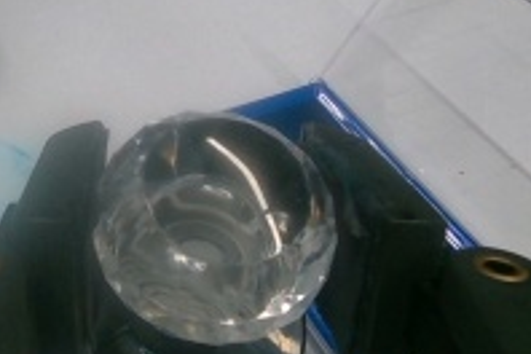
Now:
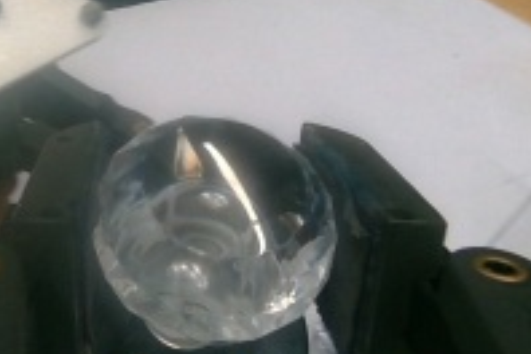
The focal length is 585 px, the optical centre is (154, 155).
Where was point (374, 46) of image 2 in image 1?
out of view
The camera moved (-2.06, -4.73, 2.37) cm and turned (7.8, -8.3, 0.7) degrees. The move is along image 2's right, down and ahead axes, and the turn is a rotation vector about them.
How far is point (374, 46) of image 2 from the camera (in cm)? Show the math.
In image 1: out of view, so can't triangulate
Estimated depth ~ 42.6 cm
